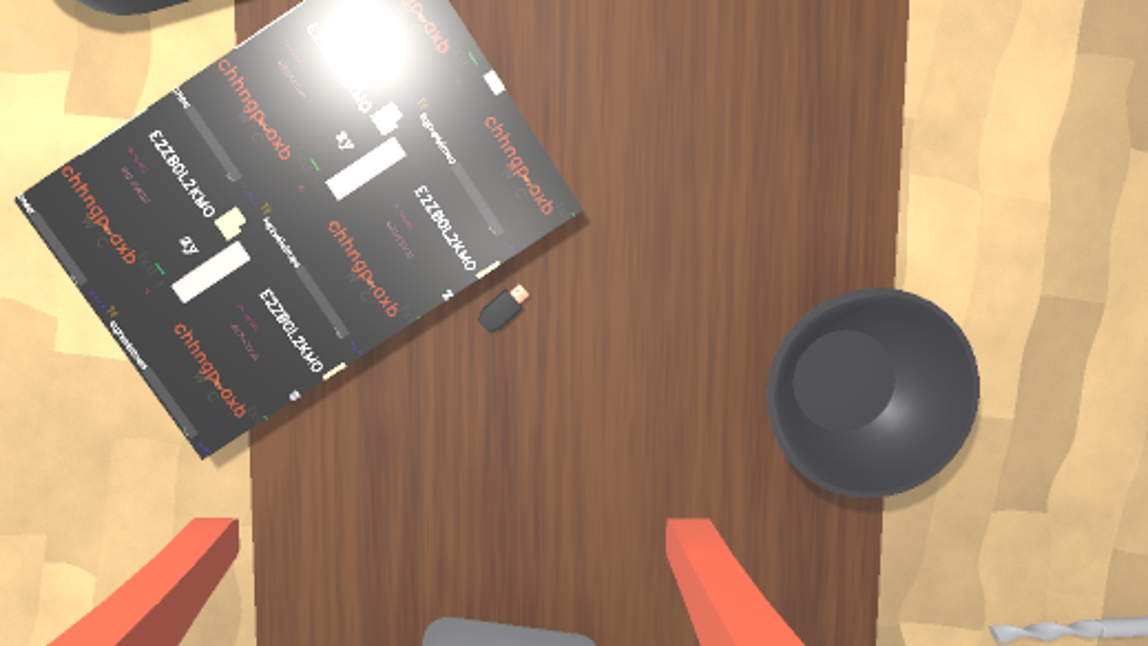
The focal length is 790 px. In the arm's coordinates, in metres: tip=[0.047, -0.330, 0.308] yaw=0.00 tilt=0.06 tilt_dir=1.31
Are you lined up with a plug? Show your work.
Plug: pixel (503, 308)
Spot straight below the gripper: (483, 326)
Offset right in the image ≈ 0.011 m
Offset up in the image ≈ 0.010 m
Image right, in the arm's axes = (cos(yaw), sin(yaw)) = (cos(0.00), sin(0.00)) = (1.000, 0.000)
Image up, in the arm's axes = (-sin(yaw), cos(yaw)) = (0.000, 1.000)
Move = offset right * image right + offset up * image up = 0.011 * (1.000, 0.000) + 0.010 * (0.000, 1.000) = (0.011, 0.010) m
Goal = tip + move = (0.047, -0.330) + (0.011, 0.010) = (0.058, -0.320) m
Length of the move = sqrt(0.011^2 + 0.010^2) = 0.015 m
Lined up (within 0.02 m)? 0.015 < 0.02, so yes
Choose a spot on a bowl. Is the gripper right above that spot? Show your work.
Bowl: pixel (872, 392)
Spot straight below the gripper: (483, 326)
Offset right in the image ≈ 0.206 m
Offset up in the image ≈ -0.034 m
Image right, in the arm's axes = (cos(yaw), sin(yaw)) = (cos(0.00), sin(0.00)) = (1.000, 0.000)
Image up, in the arm's axes = (-sin(yaw), cos(yaw)) = (0.000, 1.000)
Move = offset right * image right + offset up * image up = 0.206 * (1.000, 0.000) + (-0.034) * (0.000, 1.000) = (0.206, -0.034) m
Goal = tip + move = (0.047, -0.330) + (0.206, -0.034) = (0.253, -0.364) m
Length of the move = sqrt(0.206^2 + (-0.034)^2) = 0.209 m
Lined up (within 0.02 m)? 0.209 >= 0.02, so no
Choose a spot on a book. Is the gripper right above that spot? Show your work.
Book: pixel (301, 198)
Spot straight below the gripper: (483, 326)
Offset right in the image ≈ -0.088 m
Offset up in the image ≈ 0.066 m
Image right, in the arm's axes = (cos(yaw), sin(yaw)) = (cos(0.00), sin(0.00)) = (1.000, 0.000)
Image up, in the arm's axes = (-sin(yaw), cos(yaw)) = (0.000, 1.000)
Move = offset right * image right + offset up * image up = -0.088 * (1.000, 0.000) + 0.066 * (0.000, 1.000) = (-0.088, 0.066) m
Goal = tip + move = (0.047, -0.330) + (-0.088, 0.066) = (-0.041, -0.264) m
Length of the move = sqrt((-0.088)^2 + 0.066^2) = 0.110 m
Lined up (within 0.02 m)? 0.110 >= 0.02, so no
